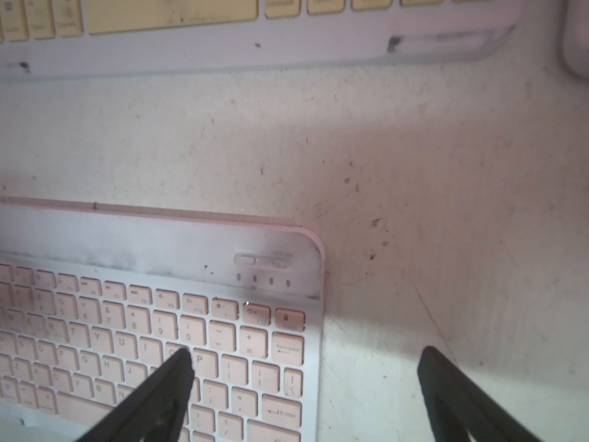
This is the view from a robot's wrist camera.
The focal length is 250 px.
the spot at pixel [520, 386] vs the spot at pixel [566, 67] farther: the spot at pixel [520, 386]
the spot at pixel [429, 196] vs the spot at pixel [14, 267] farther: the spot at pixel [14, 267]
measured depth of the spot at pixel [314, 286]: 11.1 cm
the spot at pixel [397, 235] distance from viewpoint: 10.5 cm
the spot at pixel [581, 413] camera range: 9.9 cm
